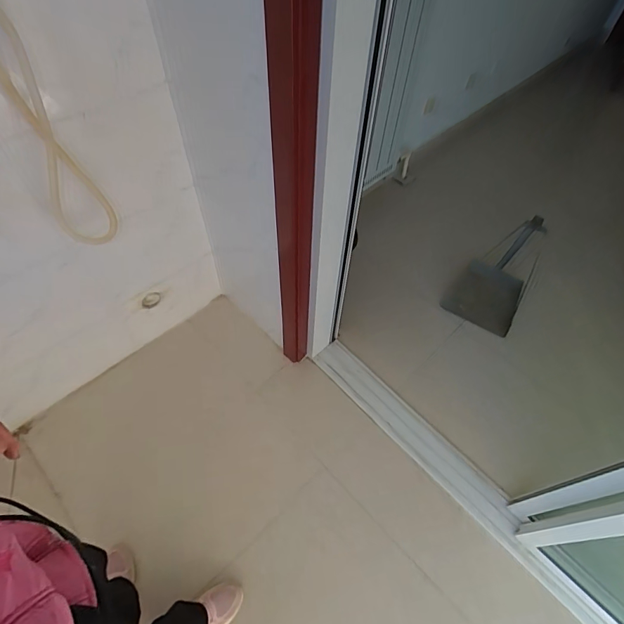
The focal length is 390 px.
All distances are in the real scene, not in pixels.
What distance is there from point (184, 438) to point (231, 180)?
0.877 m

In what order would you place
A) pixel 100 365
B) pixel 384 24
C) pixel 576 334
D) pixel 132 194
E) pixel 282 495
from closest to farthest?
1. pixel 384 24
2. pixel 132 194
3. pixel 282 495
4. pixel 100 365
5. pixel 576 334

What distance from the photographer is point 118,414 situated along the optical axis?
4.569 feet

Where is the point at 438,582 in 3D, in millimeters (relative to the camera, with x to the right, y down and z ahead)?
(368, 788, 1147)

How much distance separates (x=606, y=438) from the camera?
130.6cm

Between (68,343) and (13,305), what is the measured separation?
0.742 ft

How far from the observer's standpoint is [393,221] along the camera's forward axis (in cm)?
210.1

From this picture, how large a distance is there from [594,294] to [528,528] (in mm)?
1533

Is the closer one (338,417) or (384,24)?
(384,24)

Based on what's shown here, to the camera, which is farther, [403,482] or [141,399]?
[141,399]

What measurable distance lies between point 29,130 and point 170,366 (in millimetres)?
911

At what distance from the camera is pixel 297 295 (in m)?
1.424

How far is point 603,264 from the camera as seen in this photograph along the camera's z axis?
2.204 meters

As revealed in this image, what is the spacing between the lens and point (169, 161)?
106.8cm

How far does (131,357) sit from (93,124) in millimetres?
847

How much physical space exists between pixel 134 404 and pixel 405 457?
96.9 cm

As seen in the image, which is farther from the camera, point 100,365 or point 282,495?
point 100,365

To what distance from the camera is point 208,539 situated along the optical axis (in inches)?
46.24

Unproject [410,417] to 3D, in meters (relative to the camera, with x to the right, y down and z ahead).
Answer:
(0.343, 0.365, 1.367)

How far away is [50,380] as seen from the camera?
1.241 metres

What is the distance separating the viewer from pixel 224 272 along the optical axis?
56.30 inches

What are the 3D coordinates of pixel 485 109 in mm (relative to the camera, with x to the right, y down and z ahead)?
(1046, -1215, 2366)

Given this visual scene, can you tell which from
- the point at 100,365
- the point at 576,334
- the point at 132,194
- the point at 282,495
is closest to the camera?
the point at 132,194
